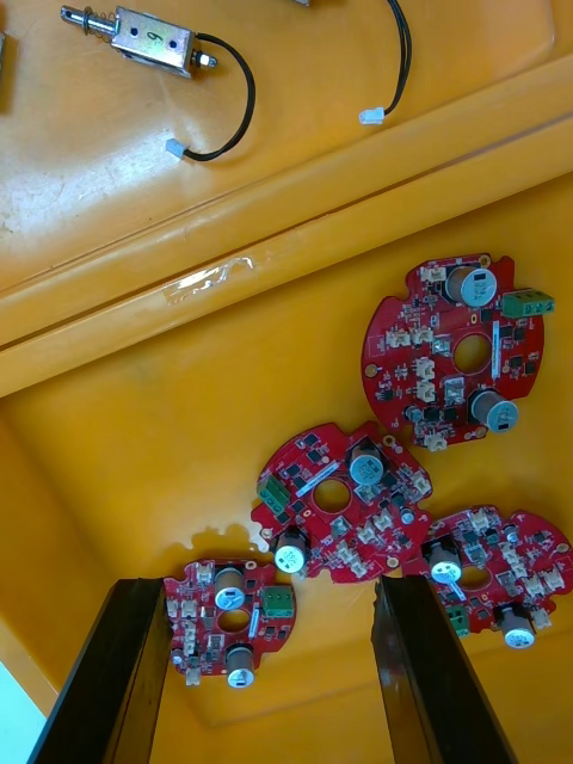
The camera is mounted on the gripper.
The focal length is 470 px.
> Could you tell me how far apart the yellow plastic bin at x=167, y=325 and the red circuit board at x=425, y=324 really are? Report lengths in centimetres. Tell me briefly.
roughly 11.6 centimetres
